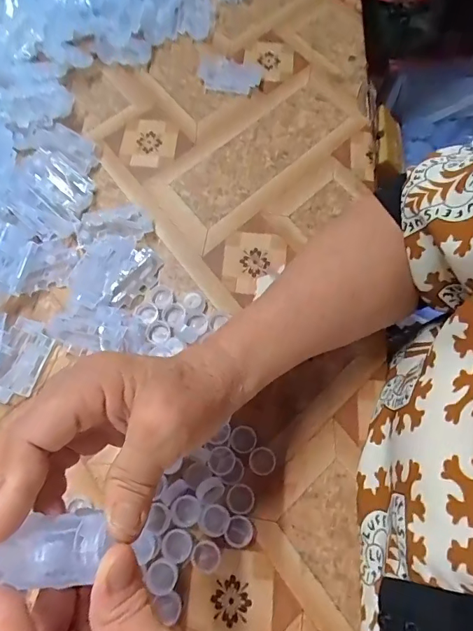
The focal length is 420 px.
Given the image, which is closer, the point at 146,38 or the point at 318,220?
the point at 318,220

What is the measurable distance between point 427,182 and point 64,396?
26.4 cm

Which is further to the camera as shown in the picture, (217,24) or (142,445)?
(217,24)

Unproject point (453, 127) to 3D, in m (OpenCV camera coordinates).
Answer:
(0.502, -0.435, 0.968)

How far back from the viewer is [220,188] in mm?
415

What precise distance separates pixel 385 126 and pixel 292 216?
18.9 cm

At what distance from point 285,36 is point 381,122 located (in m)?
0.161

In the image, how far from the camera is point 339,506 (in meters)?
0.309

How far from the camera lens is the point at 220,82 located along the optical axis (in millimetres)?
466

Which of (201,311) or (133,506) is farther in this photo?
(201,311)

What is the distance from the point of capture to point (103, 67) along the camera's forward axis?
485 mm

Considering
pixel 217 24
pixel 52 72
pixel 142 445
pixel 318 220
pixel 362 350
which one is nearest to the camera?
pixel 142 445

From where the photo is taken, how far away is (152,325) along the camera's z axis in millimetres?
359

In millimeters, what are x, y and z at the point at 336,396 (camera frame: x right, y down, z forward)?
(81, 66, 341)

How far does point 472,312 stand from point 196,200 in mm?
280

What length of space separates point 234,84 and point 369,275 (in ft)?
0.992

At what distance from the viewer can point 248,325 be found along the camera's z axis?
0.871 ft

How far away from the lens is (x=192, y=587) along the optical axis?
0.951 ft

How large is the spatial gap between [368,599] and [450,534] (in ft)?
0.326

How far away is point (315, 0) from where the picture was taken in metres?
0.540

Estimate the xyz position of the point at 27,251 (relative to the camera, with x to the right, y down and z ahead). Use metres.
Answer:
(-0.182, -0.056, 0.365)

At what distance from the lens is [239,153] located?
437 millimetres

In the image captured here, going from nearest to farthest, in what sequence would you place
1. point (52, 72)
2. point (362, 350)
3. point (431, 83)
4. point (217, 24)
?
1. point (362, 350)
2. point (52, 72)
3. point (217, 24)
4. point (431, 83)
